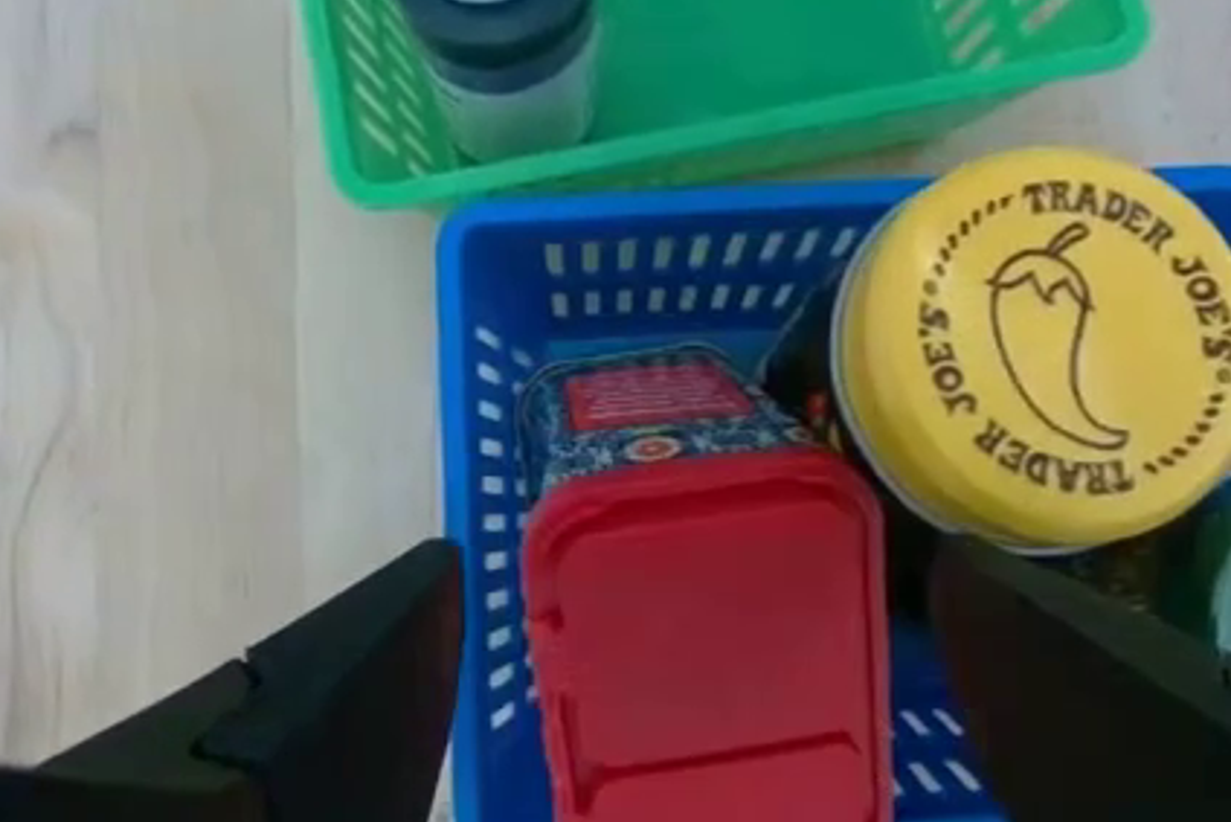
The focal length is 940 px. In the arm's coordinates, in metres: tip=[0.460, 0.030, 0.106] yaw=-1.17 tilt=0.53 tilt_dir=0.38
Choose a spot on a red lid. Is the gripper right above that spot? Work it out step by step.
Red lid: at (704, 556)
Spot straight below the gripper: (687, 569)
Offset right in the image ≈ 0.002 m
Offset up in the image ≈ 0.001 m
Image right, in the arm's axes = (cos(yaw), sin(yaw)) = (cos(-1.17), sin(-1.17)) = (0.390, -0.921)
Image up, in the arm's axes = (-sin(yaw), cos(yaw)) = (0.921, 0.390)
Move = offset right * image right + offset up * image up = 0.002 * (0.390, -0.921) + 0.001 * (0.921, 0.390) = (0.002, -0.001) m
Target = tip + move = (0.460, 0.030) + (0.002, -0.001) = (0.462, 0.029) m
Distance to move = sqrt(0.002^2 + (-0.001)^2) = 0.002 m
Lined up (within 0.02 m)? 0.002 < 0.02, so yes
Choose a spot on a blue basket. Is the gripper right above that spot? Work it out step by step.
Blue basket: at (582, 277)
Spot straight below the gripper: (687, 569)
Offset right in the image ≈ -0.015 m
Offset up in the image ≈ 0.057 m
Image right, in the arm's axes = (cos(yaw), sin(yaw)) = (cos(-1.17), sin(-1.17)) = (0.390, -0.921)
Image up, in the arm's axes = (-sin(yaw), cos(yaw)) = (0.921, 0.390)
Move = offset right * image right + offset up * image up = -0.015 * (0.390, -0.921) + 0.057 * (0.921, 0.390) = (0.047, 0.036) m
Target = tip + move = (0.460, 0.030) + (0.047, 0.036) = (0.507, 0.066) m
Distance to move = sqrt(0.047^2 + 0.036^2) = 0.059 m
Lined up (within 0.02 m)? 0.059 >= 0.02, so no
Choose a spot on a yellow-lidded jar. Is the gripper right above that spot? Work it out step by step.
Yellow-lidded jar: at (1046, 332)
Spot straight below the gripper: (687, 569)
Offset right in the image ≈ 0.042 m
Offset up in the image ≈ 0.027 m
Image right, in the arm's axes = (cos(yaw), sin(yaw)) = (cos(-1.17), sin(-1.17)) = (0.390, -0.921)
Image up, in the arm's axes = (-sin(yaw), cos(yaw)) = (0.921, 0.390)
Move = offset right * image right + offset up * image up = 0.042 * (0.390, -0.921) + 0.027 * (0.921, 0.390) = (0.041, -0.028) m
Target = tip + move = (0.460, 0.030) + (0.041, -0.028) = (0.501, 0.002) m
Distance to move = sqrt(0.041^2 + (-0.028)^2) = 0.050 m
Lined up (within 0.02 m)? 0.050 >= 0.02, so no
